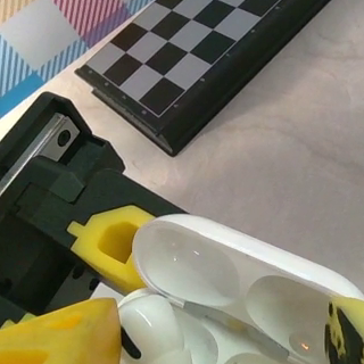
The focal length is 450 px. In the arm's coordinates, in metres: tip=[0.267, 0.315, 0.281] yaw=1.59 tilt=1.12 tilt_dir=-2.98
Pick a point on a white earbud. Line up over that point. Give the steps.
White earbud: at (153, 333)
Going straight down, the gripper lands at: (239, 335)
Offset right in the image ≈ -0.018 m
Offset up in the image ≈ 0.000 m
Image right, in the arm's axes = (cos(yaw), sin(yaw)) = (cos(1.59), sin(1.59)) = (-0.019, 1.000)
Image up, in the arm's axes = (-sin(yaw), cos(yaw)) = (-1.000, -0.019)
Move = offset right × image right + offset up × image up = -0.018 × (-0.019, 1.000) + 0.000 × (-1.000, -0.019) = (0.000, -0.018) m
Target = tip + move = (0.267, 0.315) + (0.000, -0.018) = (0.267, 0.297) m
Distance to move = √(0.000² + (-0.018)²) = 0.018 m
Lined up to begin with (within 0.02 m)? 0.018 < 0.02, so yes
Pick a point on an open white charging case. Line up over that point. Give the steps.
Open white charging case: at (244, 270)
Going straight down, the gripper lands at: (239, 335)
Offset right in the image ≈ 0.005 m
Offset up in the image ≈ 0.011 m
Image right, in the arm's axes = (cos(yaw), sin(yaw)) = (cos(1.59), sin(1.59)) = (-0.019, 1.000)
Image up, in the arm's axes = (-sin(yaw), cos(yaw)) = (-1.000, -0.019)
Move = offset right × image right + offset up × image up = 0.005 × (-0.019, 1.000) + 0.011 × (-1.000, -0.019) = (-0.011, 0.005) m
Target = tip + move = (0.267, 0.315) + (-0.011, 0.005) = (0.256, 0.320) m
Distance to move = √((-0.011)² + 0.005²) = 0.012 m
Lined up to begin with (within 0.02 m)? 0.012 < 0.02, so yes
